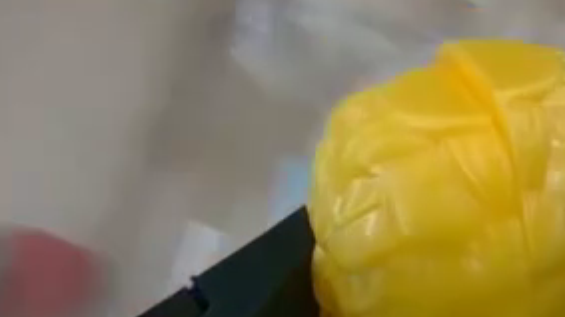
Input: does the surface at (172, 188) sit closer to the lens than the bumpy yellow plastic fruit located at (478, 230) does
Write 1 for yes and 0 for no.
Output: 0
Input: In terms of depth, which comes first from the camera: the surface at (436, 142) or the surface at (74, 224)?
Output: The nearer one is the surface at (436, 142).
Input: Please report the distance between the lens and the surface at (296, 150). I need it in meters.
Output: Approximately 0.269 m.
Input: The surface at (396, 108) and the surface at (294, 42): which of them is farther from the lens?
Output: The surface at (294, 42), I'd say.
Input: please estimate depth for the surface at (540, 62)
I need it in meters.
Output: The surface at (540, 62) sits about 0.083 m away.
